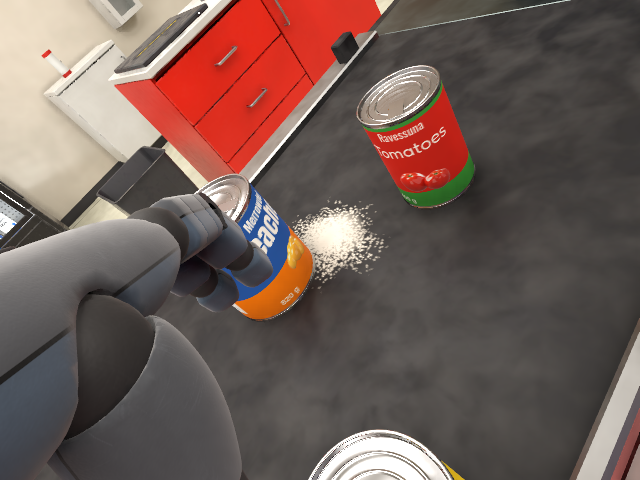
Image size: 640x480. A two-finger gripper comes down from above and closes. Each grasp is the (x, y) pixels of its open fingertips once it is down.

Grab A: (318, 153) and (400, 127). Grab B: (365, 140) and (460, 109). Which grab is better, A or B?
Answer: B

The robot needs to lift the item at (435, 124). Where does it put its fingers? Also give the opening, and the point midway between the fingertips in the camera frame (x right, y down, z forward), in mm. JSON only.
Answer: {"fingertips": [[365, 146], [457, 97]], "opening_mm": 90, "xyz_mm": [82, -106, 381]}

